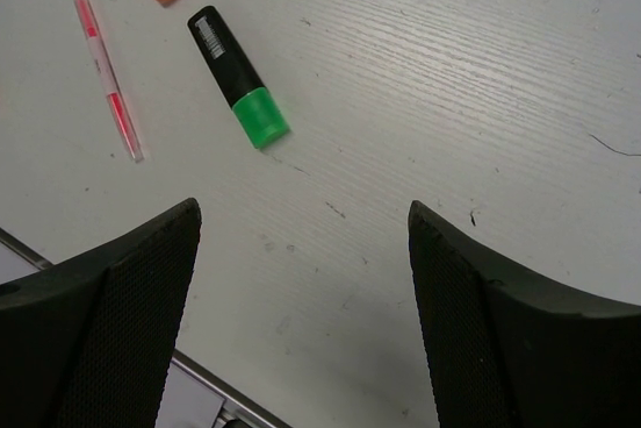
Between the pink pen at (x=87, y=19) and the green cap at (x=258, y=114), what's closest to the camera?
green cap
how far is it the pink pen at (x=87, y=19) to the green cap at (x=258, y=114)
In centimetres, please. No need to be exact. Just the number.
17
